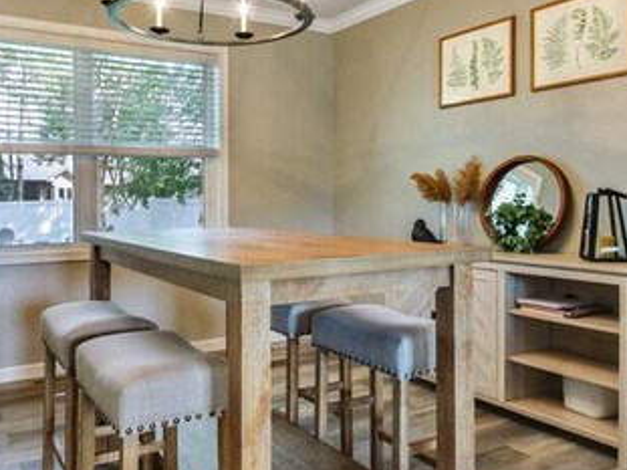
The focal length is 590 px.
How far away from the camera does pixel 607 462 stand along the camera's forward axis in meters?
2.55

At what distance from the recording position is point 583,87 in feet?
9.69

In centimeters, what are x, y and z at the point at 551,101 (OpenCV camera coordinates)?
(120, -68, 310)

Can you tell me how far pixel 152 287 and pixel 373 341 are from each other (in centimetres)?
230

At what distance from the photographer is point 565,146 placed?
305 cm

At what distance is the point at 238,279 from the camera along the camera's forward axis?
4.36 ft

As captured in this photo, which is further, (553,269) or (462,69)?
(462,69)

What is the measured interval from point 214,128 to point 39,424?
2.17 meters

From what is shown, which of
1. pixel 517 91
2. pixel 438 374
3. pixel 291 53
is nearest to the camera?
pixel 438 374

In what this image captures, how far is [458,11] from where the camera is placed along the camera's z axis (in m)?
3.56

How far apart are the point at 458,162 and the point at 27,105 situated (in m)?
2.59

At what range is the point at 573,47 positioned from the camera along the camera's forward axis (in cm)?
298

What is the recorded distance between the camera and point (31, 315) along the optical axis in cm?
346

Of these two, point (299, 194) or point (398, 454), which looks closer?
point (398, 454)

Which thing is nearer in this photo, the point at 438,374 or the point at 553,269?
the point at 438,374

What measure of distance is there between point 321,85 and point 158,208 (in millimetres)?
1603

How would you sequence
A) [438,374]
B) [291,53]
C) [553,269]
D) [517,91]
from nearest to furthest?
[438,374], [553,269], [517,91], [291,53]

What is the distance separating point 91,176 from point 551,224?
2657mm

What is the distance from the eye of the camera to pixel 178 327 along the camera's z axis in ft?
13.0

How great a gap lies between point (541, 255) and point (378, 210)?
1470mm

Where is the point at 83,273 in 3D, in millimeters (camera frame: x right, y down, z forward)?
(-1429, 235, 3595)

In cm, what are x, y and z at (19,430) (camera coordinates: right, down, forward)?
(-137, 91, 271)

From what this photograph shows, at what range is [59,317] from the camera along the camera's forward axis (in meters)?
2.09
